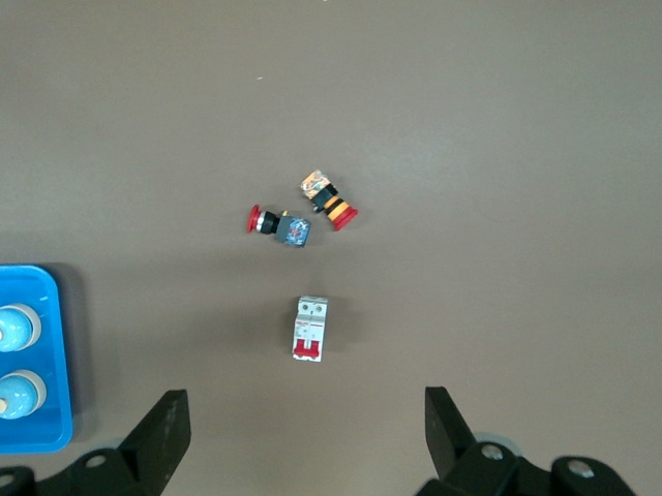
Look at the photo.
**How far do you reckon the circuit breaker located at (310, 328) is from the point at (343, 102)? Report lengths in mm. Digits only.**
289

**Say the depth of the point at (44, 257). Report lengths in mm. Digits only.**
548

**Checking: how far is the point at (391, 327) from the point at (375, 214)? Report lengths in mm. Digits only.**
156

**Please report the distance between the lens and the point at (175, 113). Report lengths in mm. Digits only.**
520

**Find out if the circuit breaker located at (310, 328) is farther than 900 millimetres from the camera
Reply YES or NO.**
NO.

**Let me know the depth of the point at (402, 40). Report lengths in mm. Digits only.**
503

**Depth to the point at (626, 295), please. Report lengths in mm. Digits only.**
536

